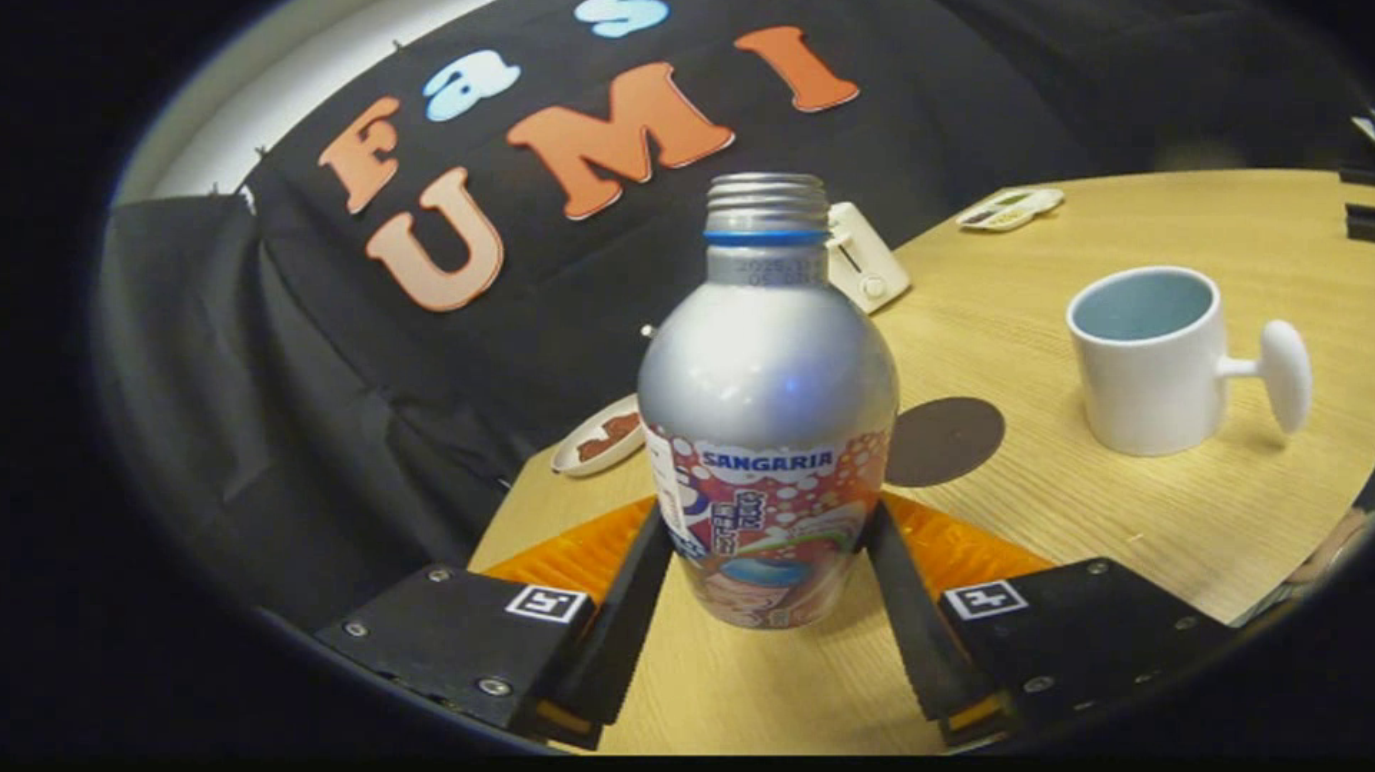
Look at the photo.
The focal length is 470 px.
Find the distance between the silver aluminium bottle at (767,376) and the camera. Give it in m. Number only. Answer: 0.09
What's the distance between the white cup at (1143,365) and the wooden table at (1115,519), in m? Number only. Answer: 0.08
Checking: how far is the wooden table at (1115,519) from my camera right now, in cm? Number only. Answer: 14
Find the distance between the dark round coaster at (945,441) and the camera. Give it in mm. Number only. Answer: 257
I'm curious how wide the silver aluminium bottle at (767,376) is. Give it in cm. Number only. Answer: 6
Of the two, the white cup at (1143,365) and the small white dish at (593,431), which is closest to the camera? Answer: white cup
